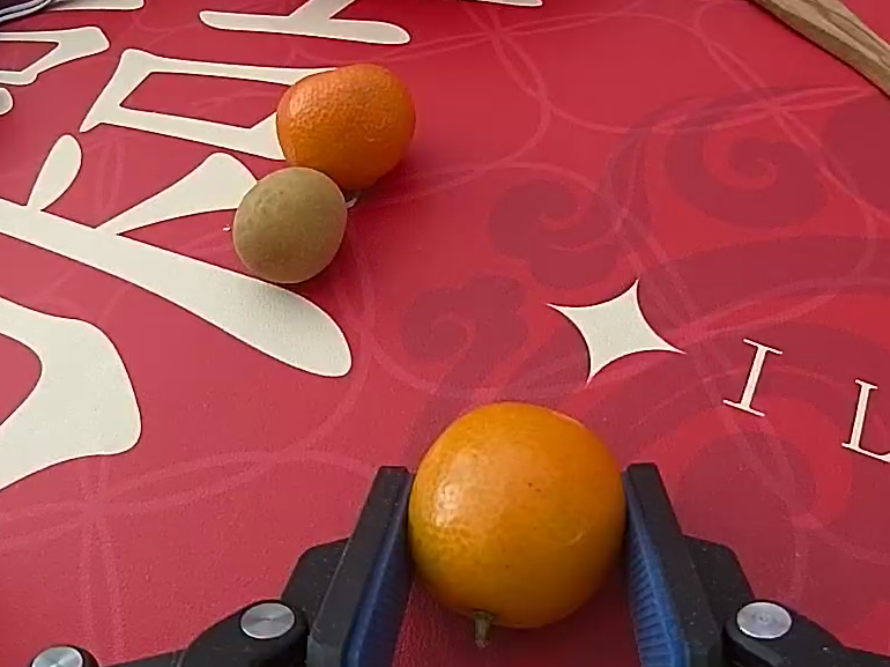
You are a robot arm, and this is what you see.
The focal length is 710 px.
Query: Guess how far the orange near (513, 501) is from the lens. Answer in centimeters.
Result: 10 cm.
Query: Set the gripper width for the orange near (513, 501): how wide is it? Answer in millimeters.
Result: 33 mm.
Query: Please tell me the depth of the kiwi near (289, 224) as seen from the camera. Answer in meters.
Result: 0.15 m.
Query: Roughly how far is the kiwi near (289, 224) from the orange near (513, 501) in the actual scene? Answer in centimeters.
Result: 8 cm.
